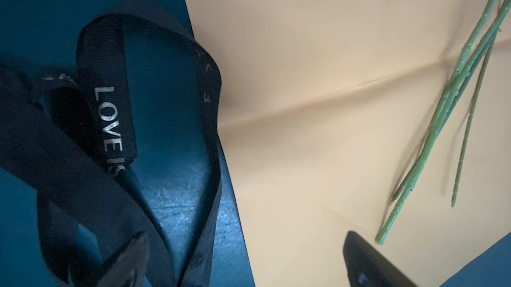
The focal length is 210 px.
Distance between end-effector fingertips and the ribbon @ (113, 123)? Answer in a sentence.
The separation between the fingertips and the ribbon @ (113, 123) measures 10.4 cm.

